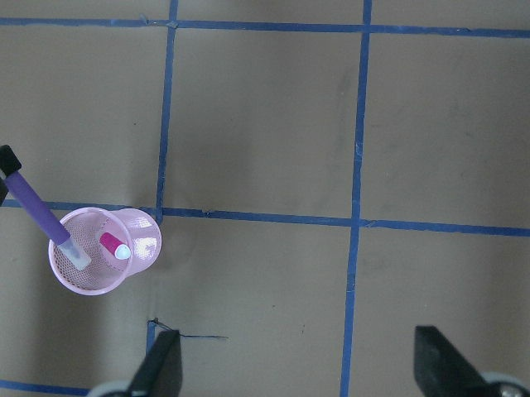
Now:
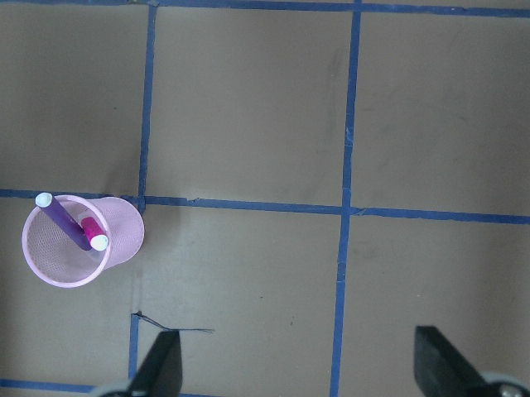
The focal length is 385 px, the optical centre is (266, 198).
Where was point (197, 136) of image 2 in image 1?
[213, 150]
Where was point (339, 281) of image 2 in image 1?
[348, 291]
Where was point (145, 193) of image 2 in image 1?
[162, 205]
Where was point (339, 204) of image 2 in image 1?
[349, 216]
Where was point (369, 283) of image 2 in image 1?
[378, 293]
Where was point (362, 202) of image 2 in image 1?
[371, 214]
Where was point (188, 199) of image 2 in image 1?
[203, 211]
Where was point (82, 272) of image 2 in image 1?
[104, 281]
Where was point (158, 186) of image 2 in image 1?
[175, 198]
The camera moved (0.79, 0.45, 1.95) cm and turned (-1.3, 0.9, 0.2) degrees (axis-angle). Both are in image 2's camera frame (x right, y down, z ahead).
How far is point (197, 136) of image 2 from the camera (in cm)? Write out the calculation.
In image 1: (213, 150)
Lens distortion: small
With the camera's turn undone = (213, 150) rotated by (1.3, -0.9, -0.2) degrees = (206, 141)
Shift in x = 206 - 197 = 9 px, too small to triangulate
Depth ~ 46.6 cm
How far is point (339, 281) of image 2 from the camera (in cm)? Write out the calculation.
In image 1: (348, 291)
Lens distortion: small
With the camera's turn undone = (348, 291) rotated by (1.3, -0.9, -0.2) degrees = (342, 281)
Shift in x = 342 - 339 = 3 px, too small to triangulate
Depth ~ 46.1 cm
